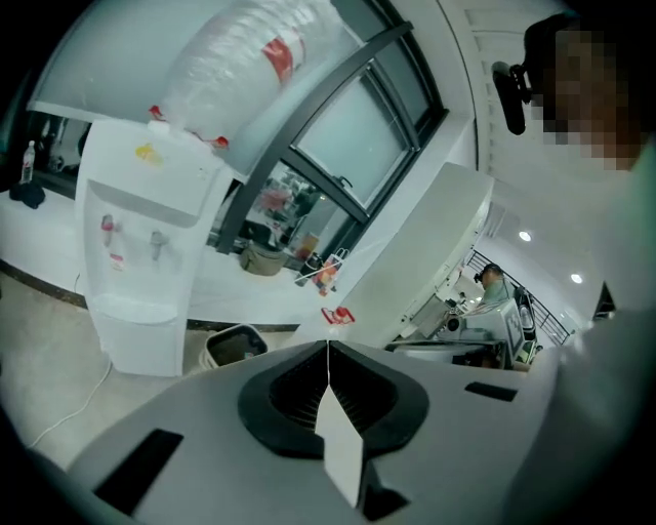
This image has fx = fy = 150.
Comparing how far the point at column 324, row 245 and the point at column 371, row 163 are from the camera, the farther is the point at column 324, row 245.
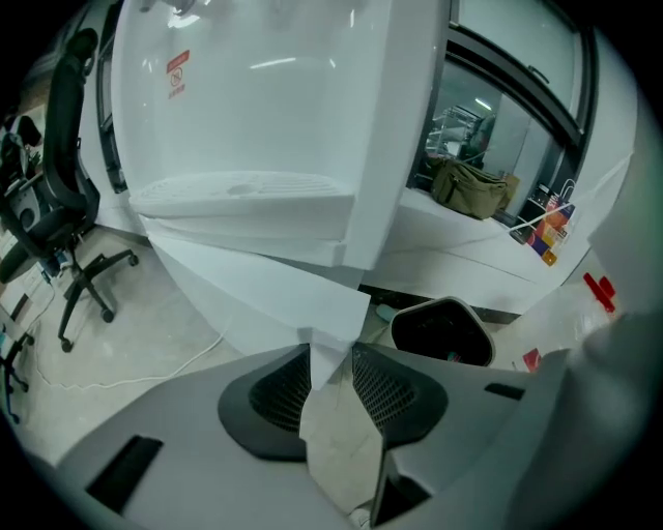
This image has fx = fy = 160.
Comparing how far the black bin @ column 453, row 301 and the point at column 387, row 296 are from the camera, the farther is the point at column 387, row 296.
